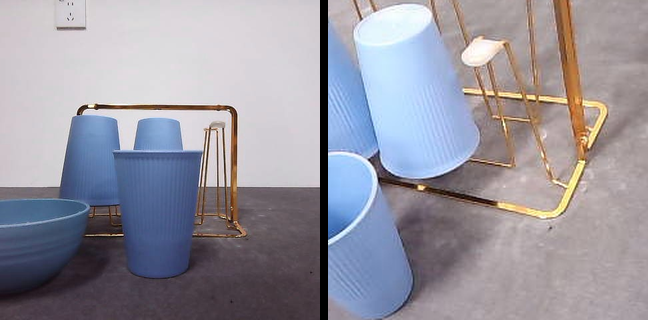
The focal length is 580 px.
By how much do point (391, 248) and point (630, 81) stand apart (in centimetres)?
27.0

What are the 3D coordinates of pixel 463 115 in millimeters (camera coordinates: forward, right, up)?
(442, -19, 34)

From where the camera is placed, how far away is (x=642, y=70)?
529mm

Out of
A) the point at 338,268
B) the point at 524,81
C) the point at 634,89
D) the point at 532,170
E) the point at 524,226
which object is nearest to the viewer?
the point at 338,268

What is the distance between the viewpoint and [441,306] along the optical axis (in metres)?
0.409

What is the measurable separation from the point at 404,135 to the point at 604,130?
0.171 metres

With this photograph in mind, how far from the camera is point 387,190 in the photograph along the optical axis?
505mm

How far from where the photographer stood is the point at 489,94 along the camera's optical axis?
0.559m

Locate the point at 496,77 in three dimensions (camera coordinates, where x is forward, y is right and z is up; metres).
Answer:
(0.575, 0.008, 0.080)

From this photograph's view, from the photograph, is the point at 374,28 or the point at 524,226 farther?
the point at 524,226

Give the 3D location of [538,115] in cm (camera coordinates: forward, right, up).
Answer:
(51.6, 4.4, 3.9)

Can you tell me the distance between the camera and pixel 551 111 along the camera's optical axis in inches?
20.60

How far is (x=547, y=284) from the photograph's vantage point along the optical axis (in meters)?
0.400

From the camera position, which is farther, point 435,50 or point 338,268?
point 435,50

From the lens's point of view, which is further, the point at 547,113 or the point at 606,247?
the point at 547,113

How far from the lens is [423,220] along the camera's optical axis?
47.1 centimetres

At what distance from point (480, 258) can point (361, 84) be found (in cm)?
16.5

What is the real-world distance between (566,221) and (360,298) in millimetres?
161

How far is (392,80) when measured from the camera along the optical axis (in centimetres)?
39.9

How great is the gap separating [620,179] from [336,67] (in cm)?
23.1

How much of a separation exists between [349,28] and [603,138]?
0.379m

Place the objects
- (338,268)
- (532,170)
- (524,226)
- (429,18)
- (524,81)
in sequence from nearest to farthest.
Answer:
(338,268) < (429,18) < (524,226) < (532,170) < (524,81)

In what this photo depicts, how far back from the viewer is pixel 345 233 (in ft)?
1.082
